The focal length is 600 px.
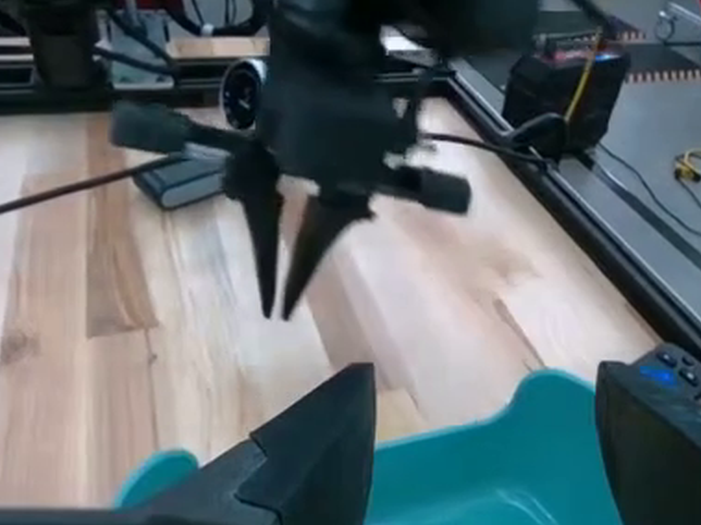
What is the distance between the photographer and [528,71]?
2.094 meters

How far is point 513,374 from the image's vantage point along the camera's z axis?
1.180 ft

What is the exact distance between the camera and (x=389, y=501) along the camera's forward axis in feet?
0.910

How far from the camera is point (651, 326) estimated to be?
39.6cm

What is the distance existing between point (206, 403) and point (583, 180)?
2.360m

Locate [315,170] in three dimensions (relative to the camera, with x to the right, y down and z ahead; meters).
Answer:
(-0.014, -0.040, 0.266)

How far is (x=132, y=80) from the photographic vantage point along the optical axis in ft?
1.943

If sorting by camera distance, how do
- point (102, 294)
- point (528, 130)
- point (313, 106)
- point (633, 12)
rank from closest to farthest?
point (313, 106)
point (102, 294)
point (528, 130)
point (633, 12)

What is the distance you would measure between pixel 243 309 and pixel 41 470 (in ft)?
0.462

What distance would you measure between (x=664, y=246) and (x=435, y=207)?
2073 millimetres

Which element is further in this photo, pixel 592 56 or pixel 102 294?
pixel 592 56

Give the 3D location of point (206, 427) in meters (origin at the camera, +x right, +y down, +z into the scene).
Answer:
(-0.075, 0.088, 0.324)

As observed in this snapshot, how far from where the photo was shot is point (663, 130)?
9.235ft

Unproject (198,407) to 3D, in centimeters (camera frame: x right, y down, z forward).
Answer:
(-8.1, 7.9, 33.3)

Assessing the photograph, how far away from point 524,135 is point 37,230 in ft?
1.330

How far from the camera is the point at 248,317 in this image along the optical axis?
38.9cm

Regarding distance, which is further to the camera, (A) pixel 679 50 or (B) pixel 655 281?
(A) pixel 679 50

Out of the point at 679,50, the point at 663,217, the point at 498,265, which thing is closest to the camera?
the point at 498,265

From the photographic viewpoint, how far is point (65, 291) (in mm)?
399

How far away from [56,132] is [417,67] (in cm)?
37.2

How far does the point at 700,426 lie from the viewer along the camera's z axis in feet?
0.230

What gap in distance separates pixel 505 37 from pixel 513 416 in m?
0.173

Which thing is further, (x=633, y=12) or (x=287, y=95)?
(x=633, y=12)
